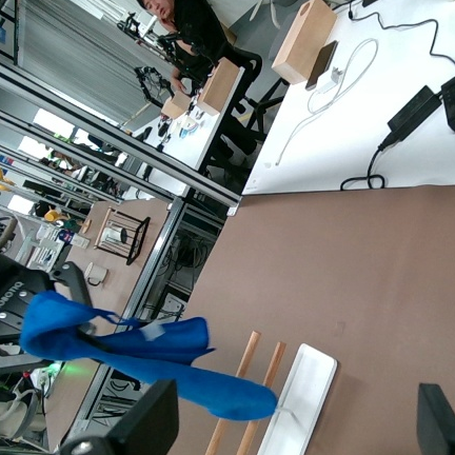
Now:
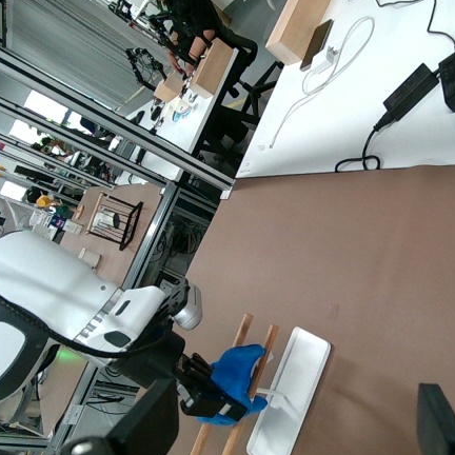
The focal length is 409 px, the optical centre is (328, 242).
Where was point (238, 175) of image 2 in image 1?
[245, 192]
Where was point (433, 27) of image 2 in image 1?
[435, 50]
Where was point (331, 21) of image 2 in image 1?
[335, 42]
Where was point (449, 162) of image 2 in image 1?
[452, 182]
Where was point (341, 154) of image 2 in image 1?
[347, 172]
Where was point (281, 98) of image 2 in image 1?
[287, 117]
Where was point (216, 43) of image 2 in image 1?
[223, 62]
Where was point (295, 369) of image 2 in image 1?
[302, 385]
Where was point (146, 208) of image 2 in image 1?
[153, 223]
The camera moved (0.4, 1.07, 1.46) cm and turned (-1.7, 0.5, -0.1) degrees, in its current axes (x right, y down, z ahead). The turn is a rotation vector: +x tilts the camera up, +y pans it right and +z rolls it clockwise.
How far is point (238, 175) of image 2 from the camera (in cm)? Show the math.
Match in image 1: (245, 192)
Lens distortion: small
With the camera's turn undone = (245, 192) rotated by (1.7, -0.5, 0.1) degrees = (241, 179)
Shift in y = 179 - 175 = 4 px, too small to triangulate
Estimated depth ≈ 127.7 cm
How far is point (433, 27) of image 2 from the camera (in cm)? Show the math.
Match in image 1: (435, 50)
Lens distortion: small
With the camera's turn undone = (435, 50) rotated by (1.7, -0.5, 0.1) degrees = (433, 36)
Shift in y = 36 - 27 = 9 px, too small to triangulate
Estimated depth ≈ 83.9 cm
